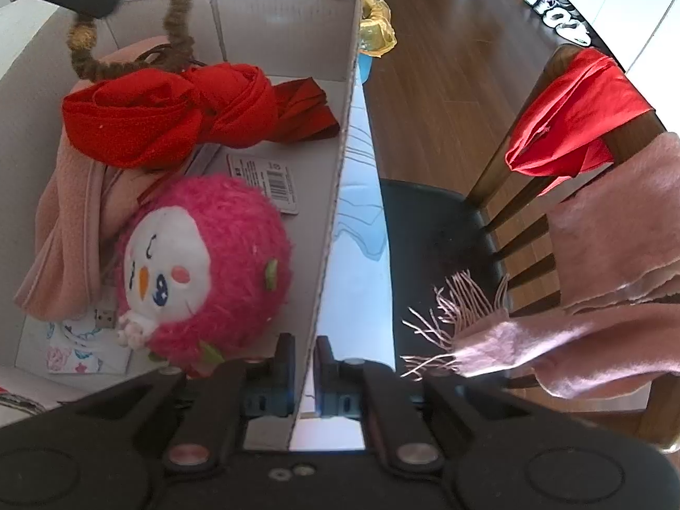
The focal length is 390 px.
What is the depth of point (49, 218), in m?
0.197
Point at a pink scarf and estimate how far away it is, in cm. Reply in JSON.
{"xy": [625, 261], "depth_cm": 30.8}
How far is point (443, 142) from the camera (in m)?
1.194
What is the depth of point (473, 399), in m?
0.075
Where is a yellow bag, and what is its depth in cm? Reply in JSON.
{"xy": [374, 27], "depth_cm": 100.6}
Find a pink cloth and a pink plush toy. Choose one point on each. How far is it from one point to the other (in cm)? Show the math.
Pink cloth: at (69, 230), depth: about 17.5 cm
Pink plush toy: at (204, 266), depth: about 15.2 cm
Difference across the image: about 8.5 cm
Depth difference = 17.5 - 15.2 = 2.3 cm
Straight-line distance = sqrt(difference across the image^2 + depth difference^2) = sqrt(8.5^2 + 2.3^2) = 8.8 cm
